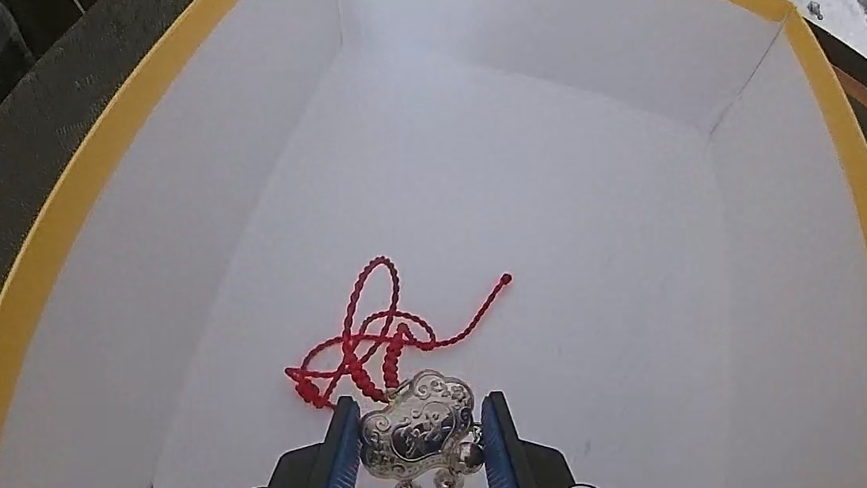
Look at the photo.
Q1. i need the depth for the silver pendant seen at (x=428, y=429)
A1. 11.8 centimetres

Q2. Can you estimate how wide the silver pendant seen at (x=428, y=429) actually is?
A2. 3.0 centimetres

